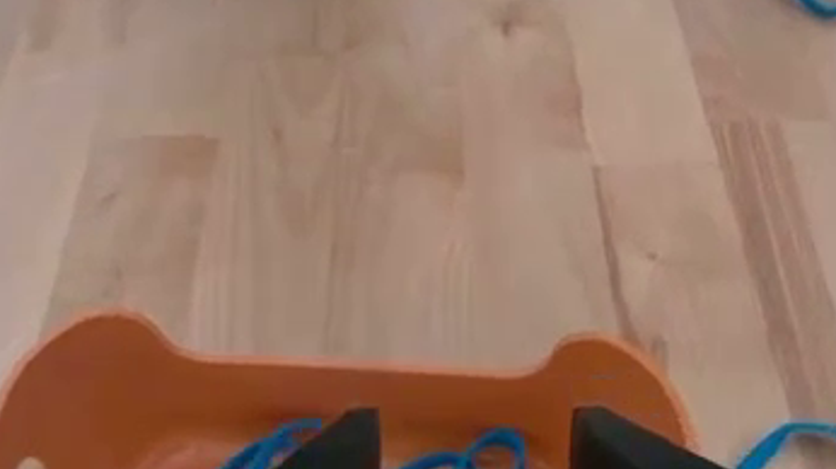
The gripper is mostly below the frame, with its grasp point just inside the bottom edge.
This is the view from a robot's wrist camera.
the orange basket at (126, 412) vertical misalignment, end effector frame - 4.0cm down
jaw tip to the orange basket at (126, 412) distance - 13.2cm
